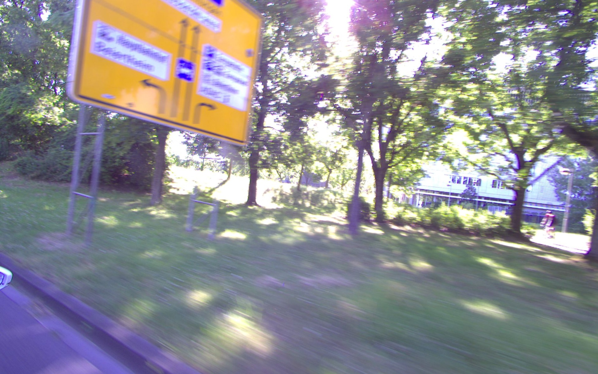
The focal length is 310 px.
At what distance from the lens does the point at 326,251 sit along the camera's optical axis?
6.88 m

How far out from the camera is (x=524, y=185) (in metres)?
13.8

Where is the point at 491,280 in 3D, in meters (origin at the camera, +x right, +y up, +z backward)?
(3.69, -1.59, -5.95)

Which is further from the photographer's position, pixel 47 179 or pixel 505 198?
pixel 505 198

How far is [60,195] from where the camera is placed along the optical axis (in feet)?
33.9

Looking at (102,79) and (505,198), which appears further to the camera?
(505,198)

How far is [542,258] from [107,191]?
16.2 m

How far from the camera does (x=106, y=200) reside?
435 inches

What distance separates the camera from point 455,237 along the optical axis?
13456 millimetres

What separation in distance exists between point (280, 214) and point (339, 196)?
1161 cm

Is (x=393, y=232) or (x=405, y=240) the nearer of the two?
(x=405, y=240)

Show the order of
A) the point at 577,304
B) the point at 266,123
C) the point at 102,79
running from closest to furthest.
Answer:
the point at 102,79 → the point at 577,304 → the point at 266,123

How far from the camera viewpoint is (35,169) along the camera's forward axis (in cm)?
1193

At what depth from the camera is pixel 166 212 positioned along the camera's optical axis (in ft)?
33.2

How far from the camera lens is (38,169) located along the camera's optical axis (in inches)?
470

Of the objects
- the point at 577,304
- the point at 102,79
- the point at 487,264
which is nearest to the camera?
the point at 102,79

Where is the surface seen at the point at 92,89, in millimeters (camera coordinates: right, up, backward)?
(-3156, 1539, -4666)

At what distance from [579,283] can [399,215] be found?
9313mm

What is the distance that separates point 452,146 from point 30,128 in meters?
22.2

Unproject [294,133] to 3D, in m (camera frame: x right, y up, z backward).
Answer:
(-0.22, 2.25, -11.58)

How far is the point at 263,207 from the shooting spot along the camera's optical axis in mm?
17411

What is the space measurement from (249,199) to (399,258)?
467 inches

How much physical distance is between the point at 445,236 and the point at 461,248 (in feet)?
13.9
